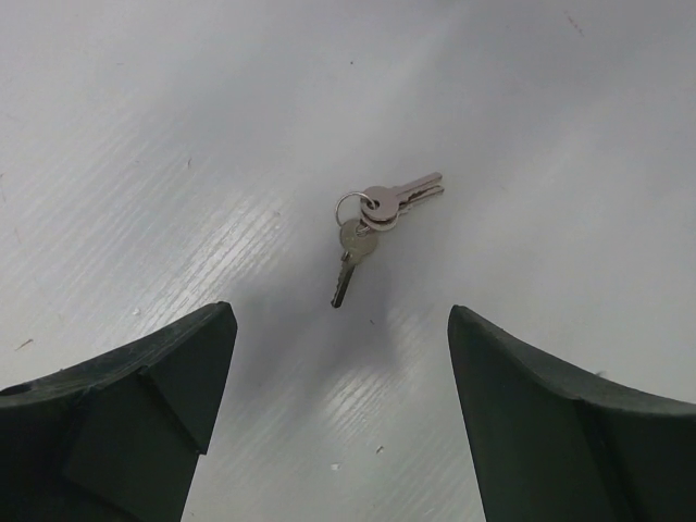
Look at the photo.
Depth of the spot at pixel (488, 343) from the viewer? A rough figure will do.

10 cm or so.

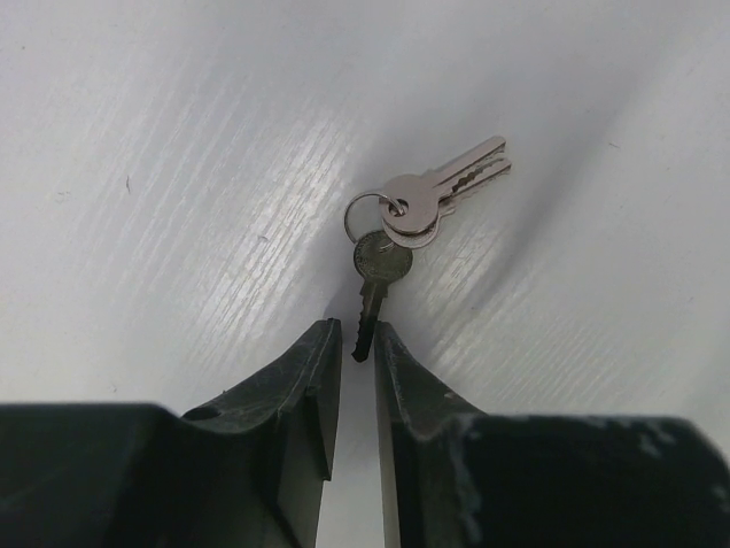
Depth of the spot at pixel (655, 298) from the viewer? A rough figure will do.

15 cm or so.

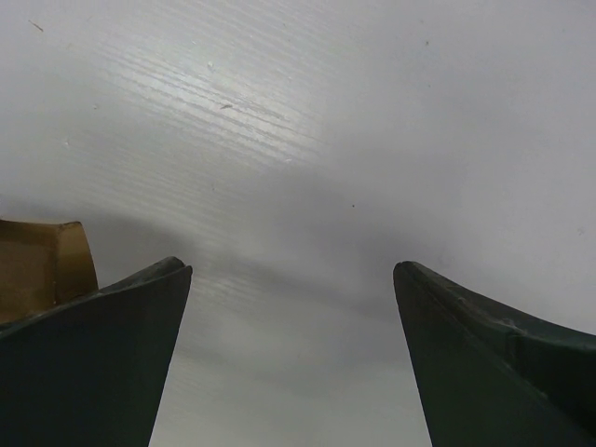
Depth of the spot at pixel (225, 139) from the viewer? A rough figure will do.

21 cm or so.

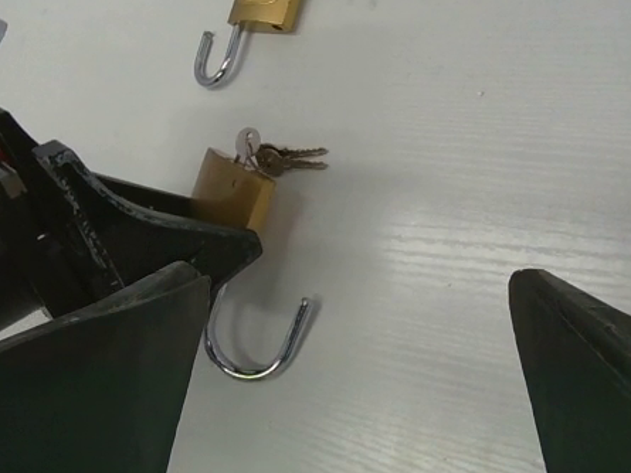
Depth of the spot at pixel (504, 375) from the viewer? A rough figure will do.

25 cm or so.

